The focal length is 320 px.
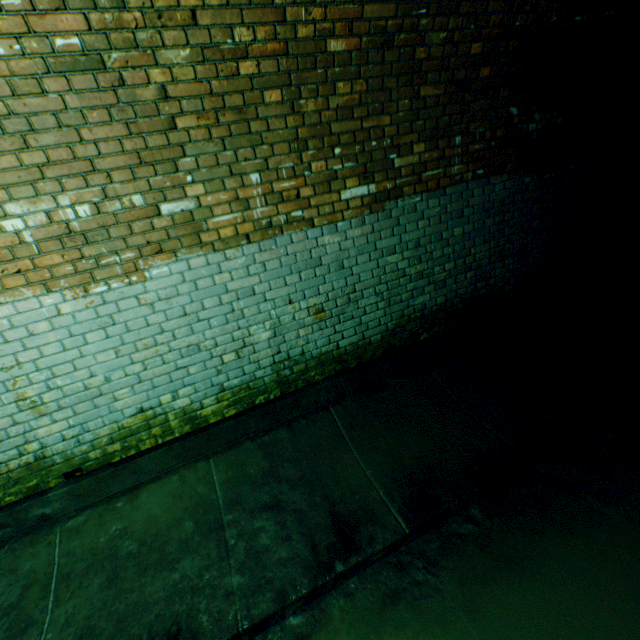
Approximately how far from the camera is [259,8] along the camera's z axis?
7.16 feet

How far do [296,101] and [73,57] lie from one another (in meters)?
1.48

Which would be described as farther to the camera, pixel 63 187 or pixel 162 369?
pixel 162 369

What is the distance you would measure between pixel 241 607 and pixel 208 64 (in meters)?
3.71

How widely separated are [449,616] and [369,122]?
12.3ft

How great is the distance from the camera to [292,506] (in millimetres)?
2686

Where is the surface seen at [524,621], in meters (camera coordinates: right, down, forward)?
(1.18, 1.74, 1.85)

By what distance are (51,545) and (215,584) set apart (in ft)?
4.72

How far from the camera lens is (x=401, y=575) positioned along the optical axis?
2.21 meters

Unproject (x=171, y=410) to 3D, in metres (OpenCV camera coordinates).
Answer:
(-1.38, 0.84, 2.98)

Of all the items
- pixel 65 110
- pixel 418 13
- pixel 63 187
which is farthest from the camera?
pixel 418 13

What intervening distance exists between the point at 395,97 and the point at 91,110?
2427 millimetres

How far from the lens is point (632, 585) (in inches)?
74.8

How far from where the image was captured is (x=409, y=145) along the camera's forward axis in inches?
124

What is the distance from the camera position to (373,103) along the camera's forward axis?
9.37 ft

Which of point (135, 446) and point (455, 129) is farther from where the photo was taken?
point (455, 129)

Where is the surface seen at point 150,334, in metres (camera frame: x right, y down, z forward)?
(-1.46, 0.12, 2.75)

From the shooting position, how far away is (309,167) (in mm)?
2852

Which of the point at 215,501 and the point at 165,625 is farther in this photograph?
the point at 215,501

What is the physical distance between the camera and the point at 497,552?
2211 mm

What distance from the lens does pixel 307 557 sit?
2.32 metres

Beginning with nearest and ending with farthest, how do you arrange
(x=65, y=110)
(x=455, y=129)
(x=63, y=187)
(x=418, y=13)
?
(x=65, y=110), (x=63, y=187), (x=418, y=13), (x=455, y=129)

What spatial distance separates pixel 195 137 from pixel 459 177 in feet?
8.80
